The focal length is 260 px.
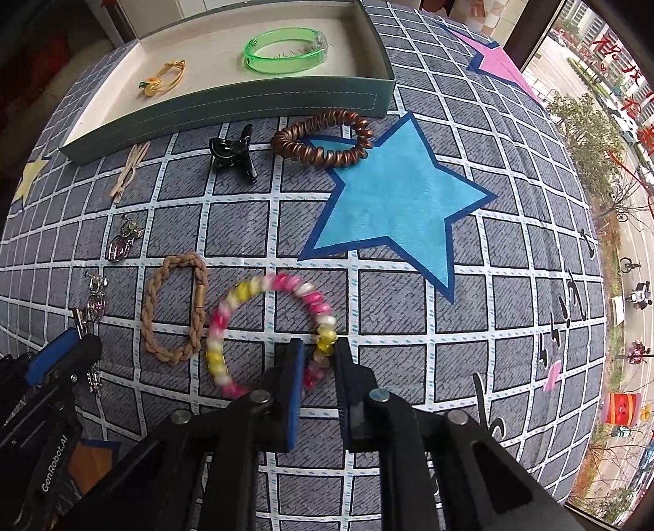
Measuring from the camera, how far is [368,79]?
0.421 ft

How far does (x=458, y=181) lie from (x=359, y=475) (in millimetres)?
194

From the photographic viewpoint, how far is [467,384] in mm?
124

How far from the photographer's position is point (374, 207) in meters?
0.146

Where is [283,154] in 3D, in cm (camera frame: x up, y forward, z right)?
(6.5, 13.9, -2.5)

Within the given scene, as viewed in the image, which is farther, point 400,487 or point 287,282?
point 287,282

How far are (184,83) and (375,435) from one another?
0.945 feet

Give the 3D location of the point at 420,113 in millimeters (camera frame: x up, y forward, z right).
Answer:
(119, 167, 73)

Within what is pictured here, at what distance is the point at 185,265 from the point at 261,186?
0.064 meters

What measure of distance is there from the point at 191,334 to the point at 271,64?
0.683 ft

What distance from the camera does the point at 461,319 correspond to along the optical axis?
0.133 meters

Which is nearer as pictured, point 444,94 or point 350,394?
point 350,394

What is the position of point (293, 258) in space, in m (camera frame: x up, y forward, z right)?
(0.004, 0.137, -0.018)

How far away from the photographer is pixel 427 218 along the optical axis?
0.478ft

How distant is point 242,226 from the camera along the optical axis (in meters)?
0.140

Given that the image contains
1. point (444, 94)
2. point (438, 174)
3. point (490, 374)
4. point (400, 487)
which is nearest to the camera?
point (400, 487)

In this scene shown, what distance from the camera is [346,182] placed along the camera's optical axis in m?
0.149

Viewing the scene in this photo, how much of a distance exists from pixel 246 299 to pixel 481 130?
0.722ft

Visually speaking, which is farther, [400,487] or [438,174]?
[438,174]

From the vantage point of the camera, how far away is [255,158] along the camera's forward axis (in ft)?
0.502

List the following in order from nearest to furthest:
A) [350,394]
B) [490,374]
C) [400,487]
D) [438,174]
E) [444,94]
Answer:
[400,487] < [350,394] < [490,374] < [438,174] < [444,94]

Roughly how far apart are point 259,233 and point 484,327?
0.468 feet

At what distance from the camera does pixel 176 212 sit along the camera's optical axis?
142mm
